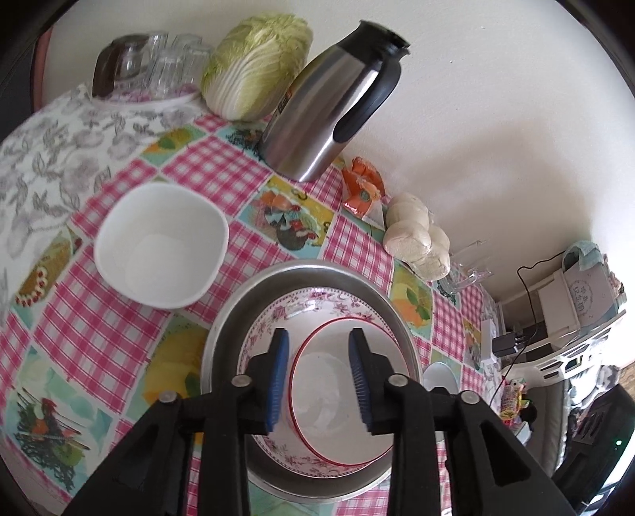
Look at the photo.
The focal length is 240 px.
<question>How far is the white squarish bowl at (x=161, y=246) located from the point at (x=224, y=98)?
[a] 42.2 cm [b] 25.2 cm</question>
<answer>[b] 25.2 cm</answer>
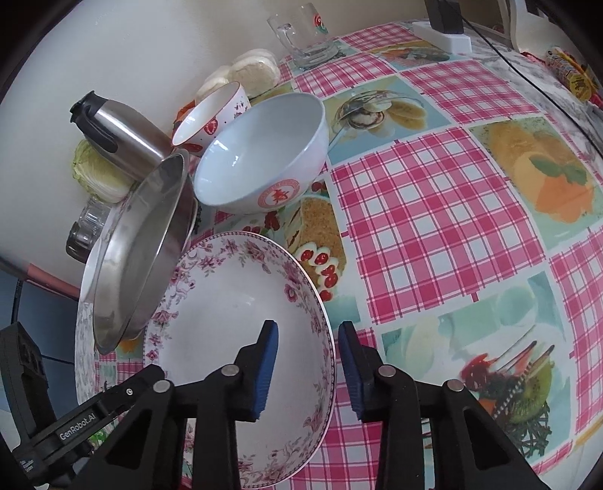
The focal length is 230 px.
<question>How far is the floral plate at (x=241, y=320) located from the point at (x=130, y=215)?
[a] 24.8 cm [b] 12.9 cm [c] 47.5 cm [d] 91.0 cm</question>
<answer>[a] 24.8 cm</answer>
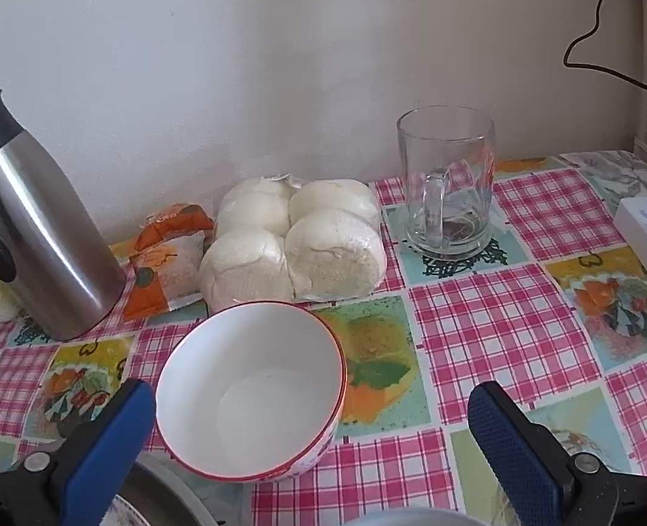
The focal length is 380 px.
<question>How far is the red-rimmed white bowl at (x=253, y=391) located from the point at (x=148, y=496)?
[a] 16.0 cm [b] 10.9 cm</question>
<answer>[b] 10.9 cm</answer>
